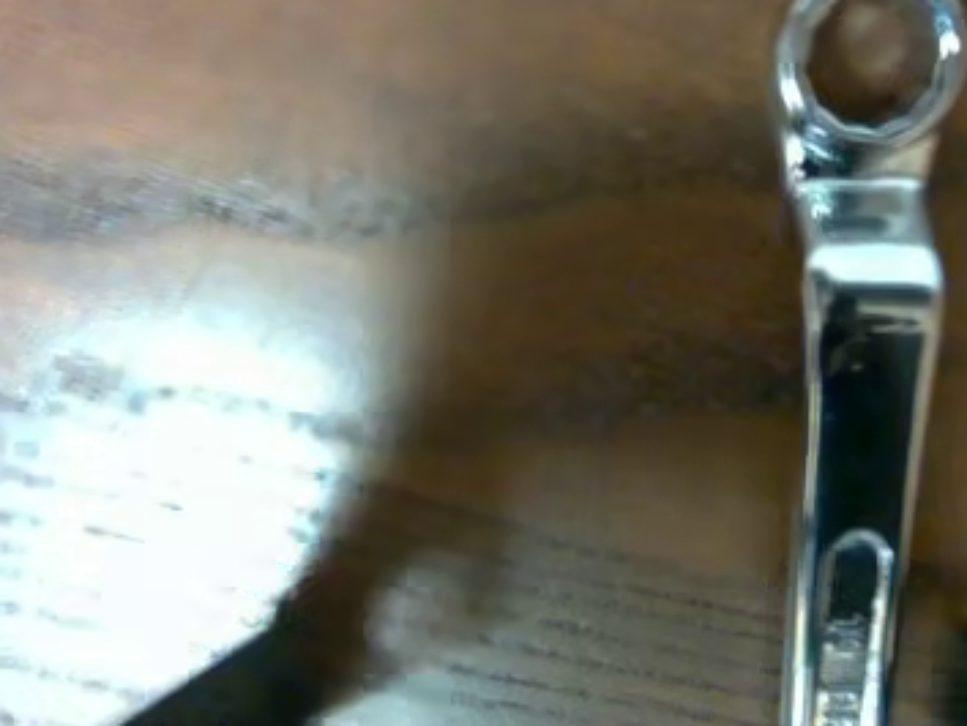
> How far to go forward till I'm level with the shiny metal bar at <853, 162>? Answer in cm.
Something like 1 centimeter.
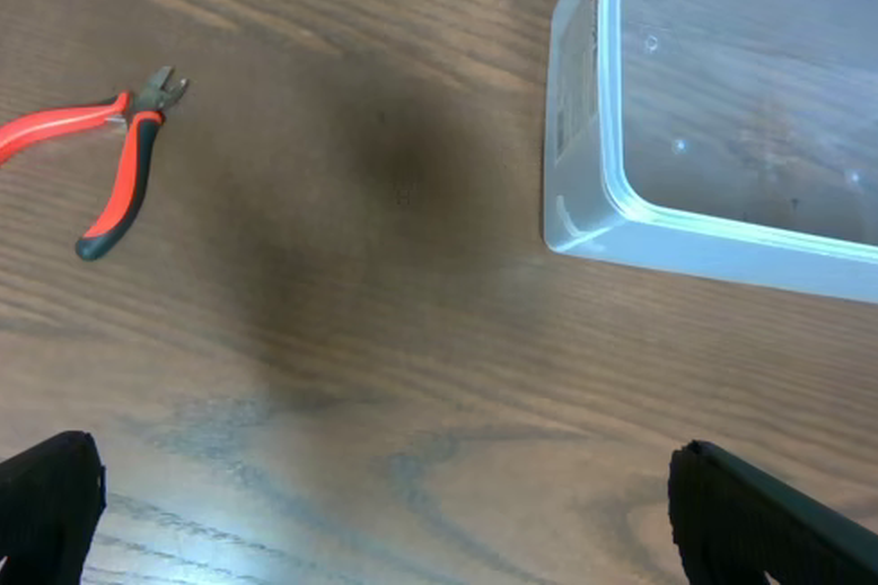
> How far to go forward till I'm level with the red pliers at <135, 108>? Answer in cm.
Something like 24 centimeters.
